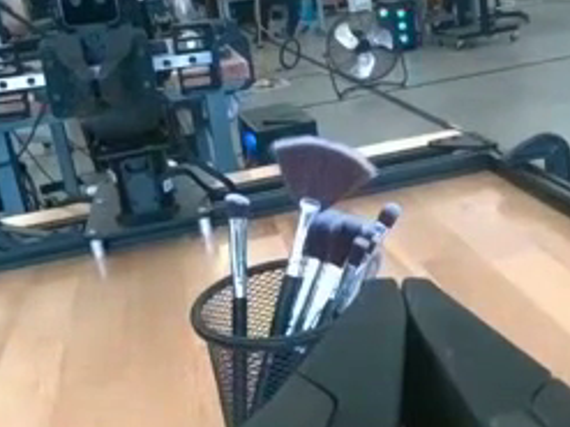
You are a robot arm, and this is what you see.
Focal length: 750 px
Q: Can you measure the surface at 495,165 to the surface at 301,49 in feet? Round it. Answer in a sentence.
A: It comes to 14 feet.
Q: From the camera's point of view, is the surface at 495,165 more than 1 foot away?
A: Yep
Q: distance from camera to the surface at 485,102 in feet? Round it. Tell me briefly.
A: Around 14 feet.
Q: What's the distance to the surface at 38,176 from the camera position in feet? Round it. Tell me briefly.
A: 8 feet or so.
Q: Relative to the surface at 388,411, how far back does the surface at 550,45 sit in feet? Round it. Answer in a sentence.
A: It's 16 feet deeper.
